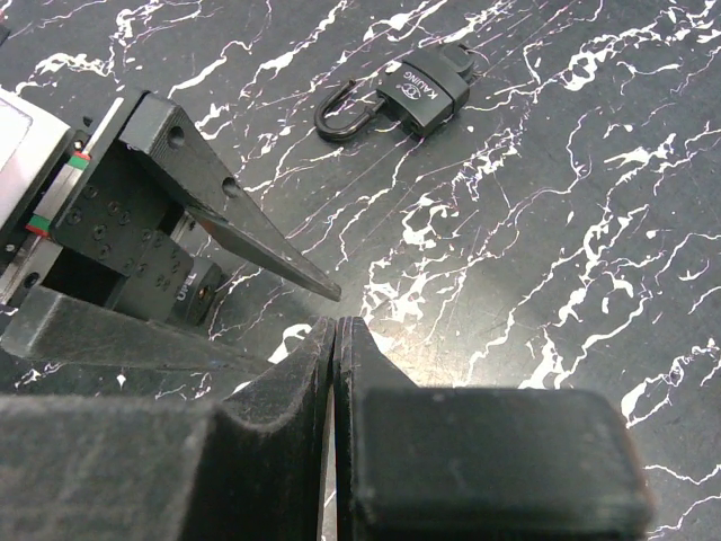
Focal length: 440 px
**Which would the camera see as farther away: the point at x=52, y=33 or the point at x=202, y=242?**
the point at x=52, y=33

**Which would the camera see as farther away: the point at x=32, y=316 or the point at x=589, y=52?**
the point at x=589, y=52

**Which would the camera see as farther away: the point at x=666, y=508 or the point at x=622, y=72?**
the point at x=622, y=72

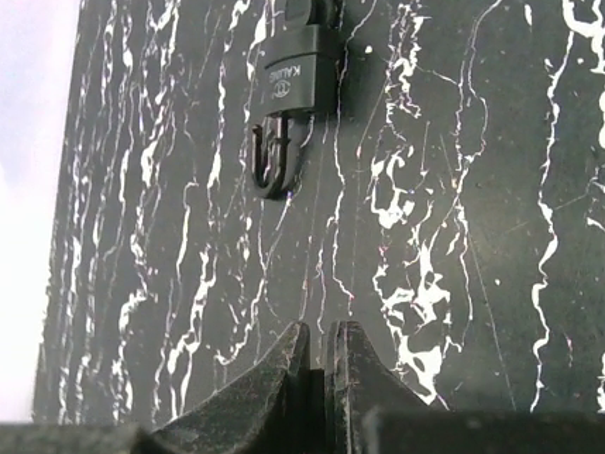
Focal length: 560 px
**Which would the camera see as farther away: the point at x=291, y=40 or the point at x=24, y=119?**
the point at x=24, y=119

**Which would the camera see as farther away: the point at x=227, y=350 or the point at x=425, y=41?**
the point at x=227, y=350

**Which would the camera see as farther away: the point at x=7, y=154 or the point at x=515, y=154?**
the point at x=7, y=154

